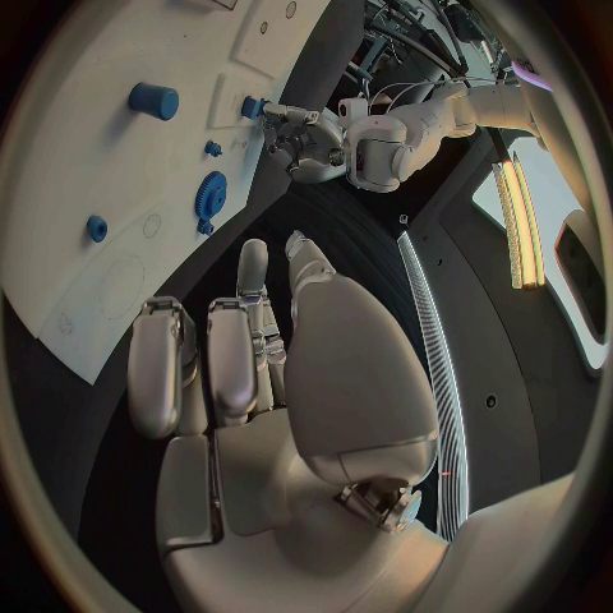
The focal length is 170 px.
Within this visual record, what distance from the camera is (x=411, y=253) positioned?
2.318m

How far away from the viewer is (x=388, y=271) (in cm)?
181.6

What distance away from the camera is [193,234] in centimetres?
23.0

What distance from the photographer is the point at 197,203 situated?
196 mm

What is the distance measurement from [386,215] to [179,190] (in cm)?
313.2

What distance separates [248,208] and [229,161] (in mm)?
218

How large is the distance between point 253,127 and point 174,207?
169 millimetres

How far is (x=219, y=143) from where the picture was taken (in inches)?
6.82

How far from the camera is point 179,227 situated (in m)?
0.190

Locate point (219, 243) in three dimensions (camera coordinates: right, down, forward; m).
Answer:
(-0.189, -0.114, 0.357)

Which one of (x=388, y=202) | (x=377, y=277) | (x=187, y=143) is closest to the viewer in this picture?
(x=187, y=143)

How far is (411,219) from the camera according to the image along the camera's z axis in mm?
2518

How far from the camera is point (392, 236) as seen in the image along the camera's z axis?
276.8 cm

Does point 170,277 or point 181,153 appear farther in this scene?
point 170,277

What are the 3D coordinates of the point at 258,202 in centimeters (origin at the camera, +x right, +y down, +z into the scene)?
(-13.2, -25.3, 48.3)

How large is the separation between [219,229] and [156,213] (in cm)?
19.1

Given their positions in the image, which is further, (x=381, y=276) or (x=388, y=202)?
(x=388, y=202)

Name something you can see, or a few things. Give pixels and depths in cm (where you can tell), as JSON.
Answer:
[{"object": "blue cylinder", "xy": [153, 101]}, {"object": "gear", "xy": [211, 194], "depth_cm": 20.3}]
